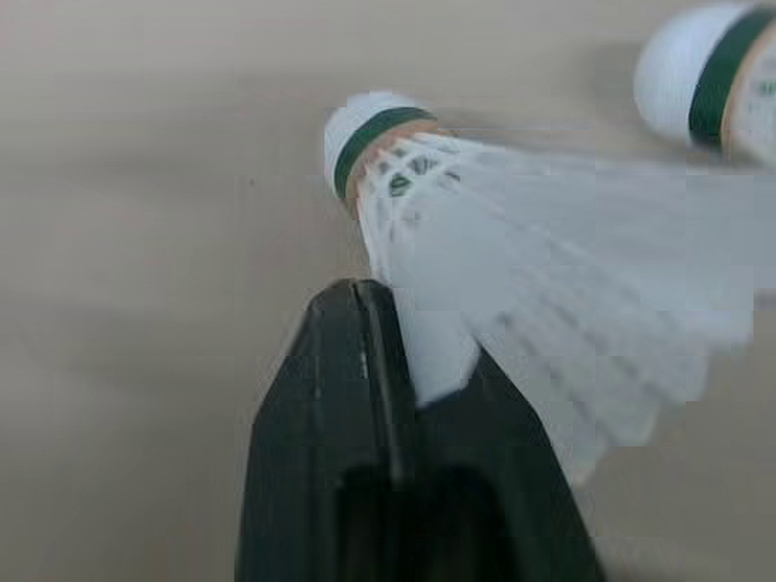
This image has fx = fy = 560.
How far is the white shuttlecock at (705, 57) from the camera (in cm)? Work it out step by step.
Actual span ≈ 3.0 cm
Edges: (705, 6), (705, 146)
Span in pixels = 146 − 6 = 140 px
Depth = focal length × actual span / span in pixels = 560 × 3.0 / 140 = 12.0 cm
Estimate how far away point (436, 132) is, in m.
0.117
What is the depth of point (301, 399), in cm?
6.4
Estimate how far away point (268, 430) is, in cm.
6.2
